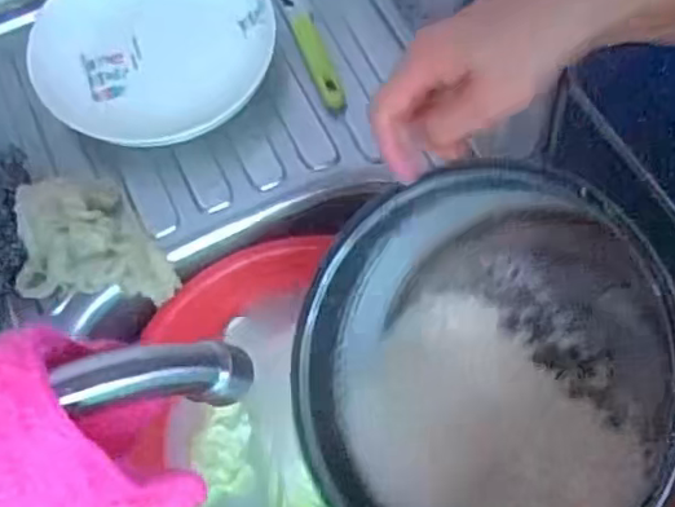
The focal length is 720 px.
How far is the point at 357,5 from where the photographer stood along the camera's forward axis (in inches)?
25.76

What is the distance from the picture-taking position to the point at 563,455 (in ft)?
1.437

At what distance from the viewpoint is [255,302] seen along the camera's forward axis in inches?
24.74

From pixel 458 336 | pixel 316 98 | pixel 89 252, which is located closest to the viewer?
pixel 458 336

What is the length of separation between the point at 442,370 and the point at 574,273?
0.111 metres

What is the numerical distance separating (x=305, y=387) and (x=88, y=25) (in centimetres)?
38.3

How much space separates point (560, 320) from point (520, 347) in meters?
0.032

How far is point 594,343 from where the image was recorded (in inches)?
17.83

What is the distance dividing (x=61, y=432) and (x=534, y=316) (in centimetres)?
34.9

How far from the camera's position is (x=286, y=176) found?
1.949ft

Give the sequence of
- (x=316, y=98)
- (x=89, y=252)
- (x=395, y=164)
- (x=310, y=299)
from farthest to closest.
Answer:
(x=316, y=98) > (x=89, y=252) > (x=310, y=299) > (x=395, y=164)

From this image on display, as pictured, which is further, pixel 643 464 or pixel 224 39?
pixel 224 39

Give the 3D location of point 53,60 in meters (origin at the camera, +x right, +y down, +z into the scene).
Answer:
(-0.232, -0.159, 0.626)

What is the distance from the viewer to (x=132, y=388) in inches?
8.77

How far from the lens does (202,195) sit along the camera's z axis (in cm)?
58.7

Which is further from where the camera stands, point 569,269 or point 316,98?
point 316,98

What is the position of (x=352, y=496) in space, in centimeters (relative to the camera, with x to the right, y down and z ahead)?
(0.9, 14.2, 41.8)

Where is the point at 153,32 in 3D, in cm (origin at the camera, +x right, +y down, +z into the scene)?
(-15.6, -18.9, 64.5)

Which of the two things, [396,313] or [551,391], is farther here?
[396,313]

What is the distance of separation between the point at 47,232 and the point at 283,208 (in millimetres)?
174

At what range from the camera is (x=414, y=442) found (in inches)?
18.18

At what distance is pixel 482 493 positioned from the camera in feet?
1.447

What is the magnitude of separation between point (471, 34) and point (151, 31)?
376 mm
